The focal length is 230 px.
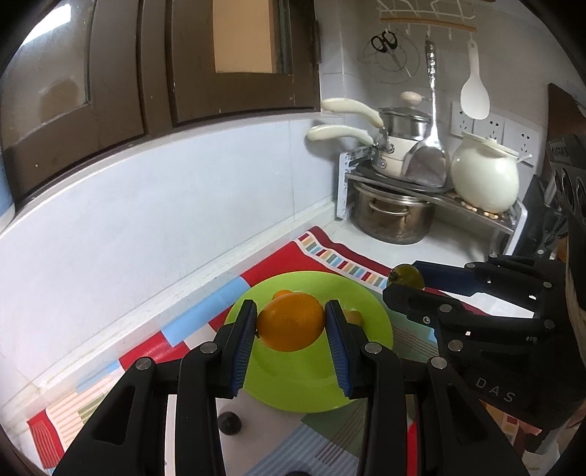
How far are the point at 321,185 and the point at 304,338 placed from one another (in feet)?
1.362

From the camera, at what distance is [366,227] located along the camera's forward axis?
46.7 cm

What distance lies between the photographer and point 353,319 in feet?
0.890

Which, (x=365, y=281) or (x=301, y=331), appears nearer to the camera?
(x=301, y=331)

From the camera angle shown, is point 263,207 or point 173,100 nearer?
point 173,100

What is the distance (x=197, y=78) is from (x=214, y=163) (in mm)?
150

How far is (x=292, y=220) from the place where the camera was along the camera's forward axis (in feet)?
1.448

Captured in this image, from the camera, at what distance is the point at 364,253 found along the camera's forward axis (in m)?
0.428

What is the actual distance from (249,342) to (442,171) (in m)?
0.435

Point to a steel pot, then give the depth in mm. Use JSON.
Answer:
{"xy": [394, 220], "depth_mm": 412}

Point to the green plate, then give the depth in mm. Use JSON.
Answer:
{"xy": [377, 322], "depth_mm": 274}

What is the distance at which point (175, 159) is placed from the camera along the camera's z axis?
0.230 metres

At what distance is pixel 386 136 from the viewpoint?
37.6 centimetres

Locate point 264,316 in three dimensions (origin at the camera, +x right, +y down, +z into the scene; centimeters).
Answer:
(-1.3, 3.4, 10.9)

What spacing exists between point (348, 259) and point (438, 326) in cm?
32.9

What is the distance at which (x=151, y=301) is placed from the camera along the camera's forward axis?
0.268 meters

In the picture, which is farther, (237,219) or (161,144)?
(237,219)

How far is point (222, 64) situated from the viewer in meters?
0.268

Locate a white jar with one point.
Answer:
(485, 187)

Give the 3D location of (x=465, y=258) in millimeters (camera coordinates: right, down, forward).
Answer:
(390, 23, 390)
